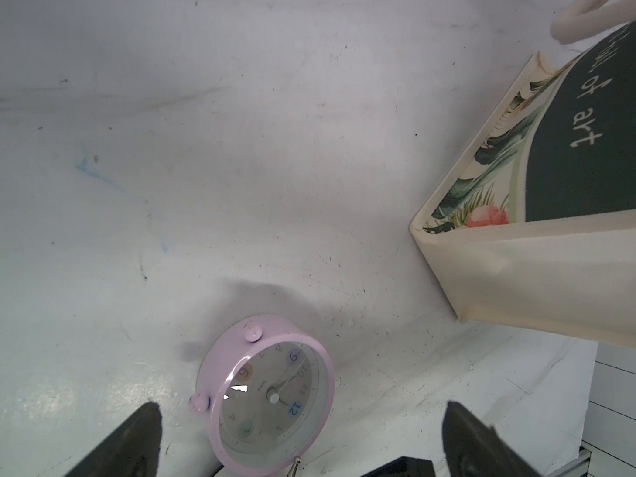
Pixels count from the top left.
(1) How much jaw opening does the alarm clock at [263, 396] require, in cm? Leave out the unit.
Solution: 9
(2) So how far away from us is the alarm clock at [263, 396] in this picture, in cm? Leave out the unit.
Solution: 19
